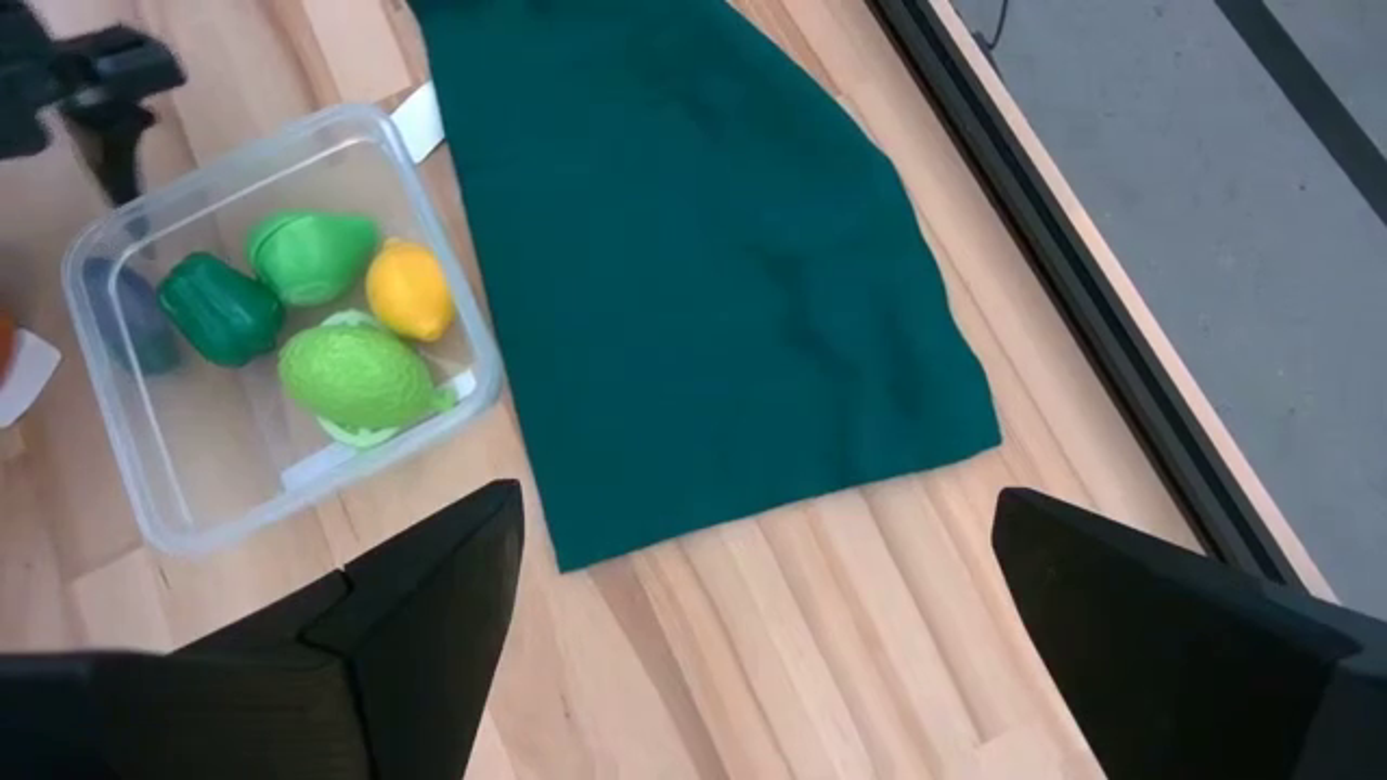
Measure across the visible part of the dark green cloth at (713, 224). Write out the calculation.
Actual span ≈ 22.2 cm
Edges: (487, 286), (893, 175)
Span in the image = √((893 − 487)² + (286 − 175)²) = 421 px
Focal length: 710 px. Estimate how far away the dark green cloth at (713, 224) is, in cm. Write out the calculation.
Distance = focal length × actual span / span in the image = 710 × 22.2 / 421 = 37.4 cm
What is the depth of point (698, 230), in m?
0.37
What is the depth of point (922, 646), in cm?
33.4
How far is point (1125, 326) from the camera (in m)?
0.34
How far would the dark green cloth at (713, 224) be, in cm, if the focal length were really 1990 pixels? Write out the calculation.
Distance = focal length × actual span / span in the image = 1990 × 22.2 / 421 = 104.9 cm
